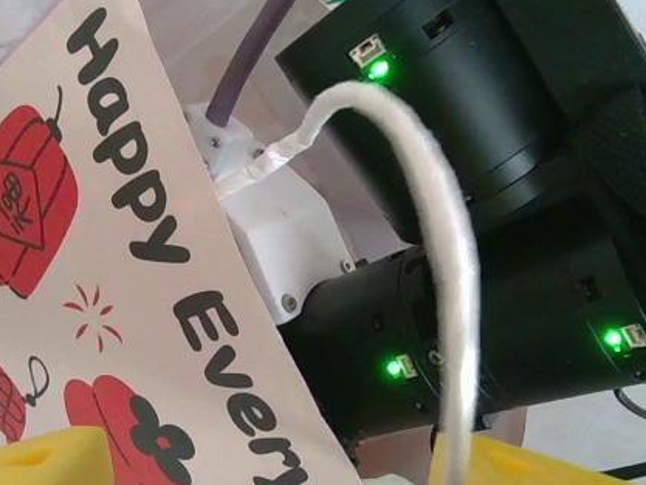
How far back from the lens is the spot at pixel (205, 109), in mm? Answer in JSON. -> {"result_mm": 156}
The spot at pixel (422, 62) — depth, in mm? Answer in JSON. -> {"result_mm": 127}
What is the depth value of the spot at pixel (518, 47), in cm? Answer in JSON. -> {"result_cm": 12.8}
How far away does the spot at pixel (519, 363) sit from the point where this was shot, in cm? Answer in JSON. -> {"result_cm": 15.1}
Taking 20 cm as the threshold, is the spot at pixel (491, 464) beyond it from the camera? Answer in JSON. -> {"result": false}
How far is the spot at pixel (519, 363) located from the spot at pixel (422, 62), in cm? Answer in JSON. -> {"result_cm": 7.5}
